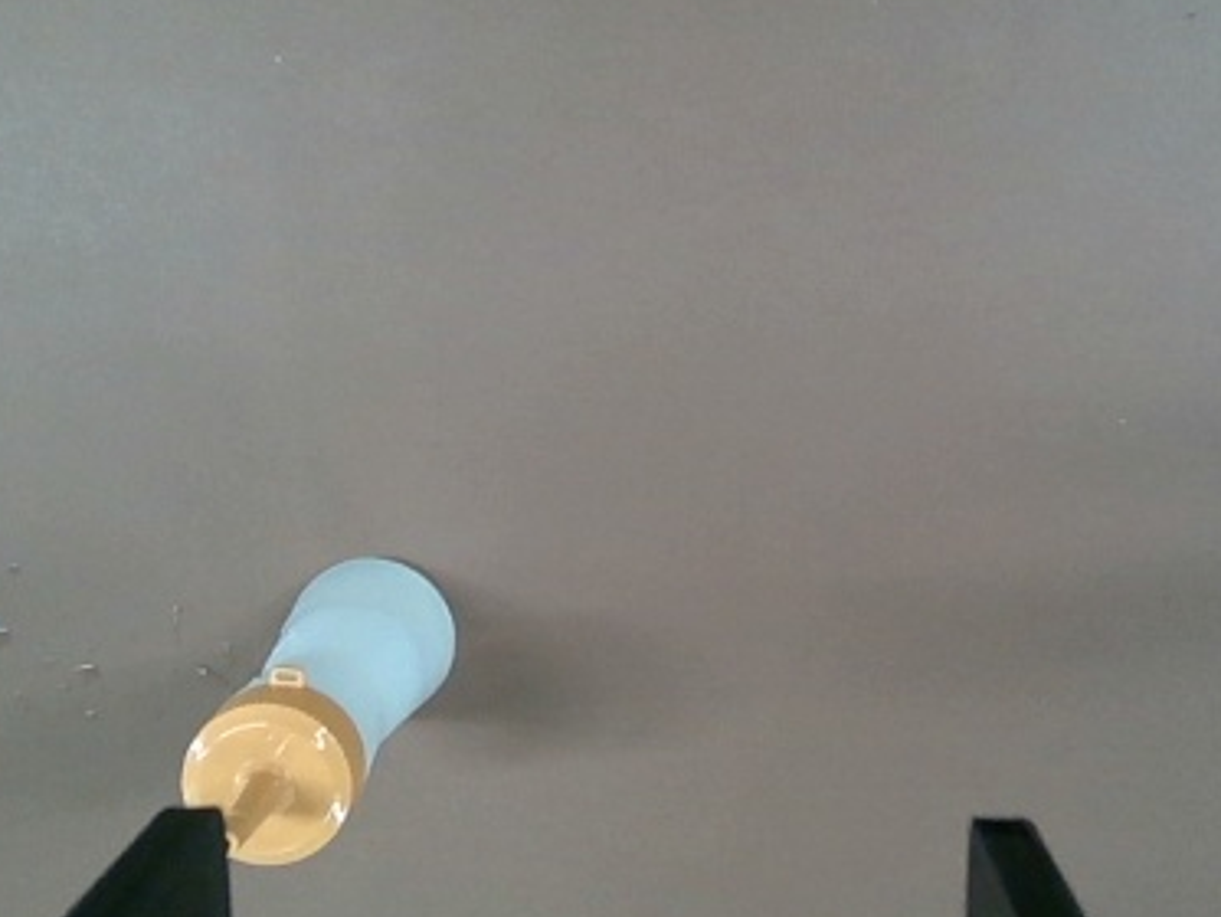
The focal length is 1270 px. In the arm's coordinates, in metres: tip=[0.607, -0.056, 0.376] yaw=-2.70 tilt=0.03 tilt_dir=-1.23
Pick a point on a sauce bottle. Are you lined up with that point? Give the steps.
Sauce bottle: at (328, 709)
Where the gripper would land: (655, 451)
Error right in the image ≈ -0.101 m
Error up in the image ≈ -0.062 m
Image right, in the arm's axes = (cos(yaw), sin(yaw)) = (cos(-2.70), sin(-2.70)) = (-0.904, -0.427)
Image up, in the arm's axes = (-sin(yaw), cos(yaw)) = (0.427, -0.904)
Move = error right × image right + error up × image up = -0.101 × (-0.904, -0.427) + (-0.062) × (0.427, -0.904) = (0.065, 0.099) m
Target = tip + move = (0.607, -0.056) + (0.065, 0.099) = (0.672, 0.043) m
Distance to move = √(0.065² + 0.099²) = 0.118 m
Lined up (within 0.02 m)? 0.118 ≥ 0.02, so no
